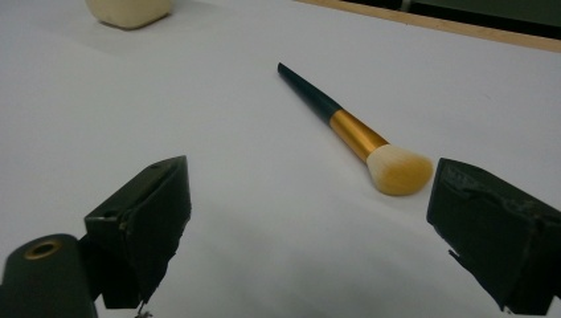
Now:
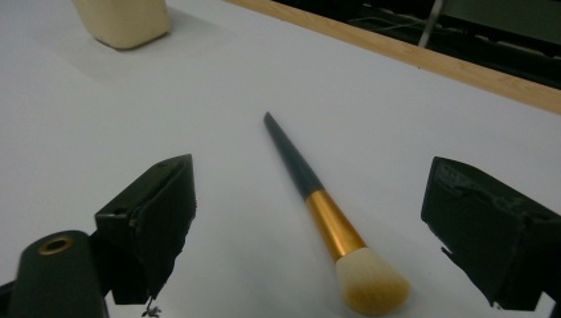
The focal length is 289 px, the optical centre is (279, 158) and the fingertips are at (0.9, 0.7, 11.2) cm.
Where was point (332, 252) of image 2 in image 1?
[360, 153]
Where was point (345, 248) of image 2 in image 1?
[371, 146]
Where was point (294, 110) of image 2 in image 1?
[303, 61]
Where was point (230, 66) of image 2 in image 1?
[236, 35]
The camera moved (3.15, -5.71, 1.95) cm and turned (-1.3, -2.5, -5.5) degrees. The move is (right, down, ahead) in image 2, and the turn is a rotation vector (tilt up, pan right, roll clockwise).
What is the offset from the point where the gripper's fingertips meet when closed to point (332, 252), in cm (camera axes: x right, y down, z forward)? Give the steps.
In image 1: (360, 153)
Lens distortion: small
Without the rotation = (360, 153) rotated by (1.3, 2.5, 5.5) degrees = (374, 155)
Shift in y = 155 - 252 = -97 px
Pixels from centre = 155 - 158 = -3 px
Depth = (focal length * move down - pixels from centre * move ahead) / shift = (289 * (-5.71) - (-3) * 1.95) / (-97) = (-1650.19 - (-5.85)) / (-97) = -1644.34 / (-97) = 17.0 cm
Right of the camera = (x - centre x) * depth / focal length = (332 - 279) * 17.0 / 289 = 3.1 cm
Down from the camera = (y - centre y) * depth / focal length = (252 - 158) * 17.0 / 289 = 5.5 cm
From the fingertips = (right, down, depth) - fingertips = (3.1, 5.5, 17.0) - (0.9, 0.7, 11.2) = (2.2, 4.8, 5.8) cm
If I closed now, would that point be between the fingertips? no
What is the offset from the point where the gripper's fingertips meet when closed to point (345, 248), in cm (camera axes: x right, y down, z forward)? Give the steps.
In image 1: (371, 146)
Lens distortion: small
Without the rotation = (371, 146) rotated by (1.3, 2.5, 5.5) degrees = (386, 149)
Shift in y = 149 - 248 = -99 px
Pixels from centre = 149 - 158 = -9 px
Depth = (focal length * move down - pixels from centre * move ahead) / shift = (289 * (-5.71) - (-9) * 1.95) / (-99) = (-1650.19 - (-17.55)) / (-99) = -1632.64 / (-99) = 16.5 cm
Right of the camera = (x - centre x) * depth / focal length = (345 - 279) * 16.5 / 289 = 3.8 cm
Down from the camera = (y - centre y) * depth / focal length = (248 - 158) * 16.5 / 289 = 5.1 cm
From the fingertips = (right, down, depth) - fingertips = (3.8, 5.1, 16.5) - (0.9, 0.7, 11.2) = (2.9, 4.4, 5.3) cm
If I closed now, would that point be between the fingertips? no
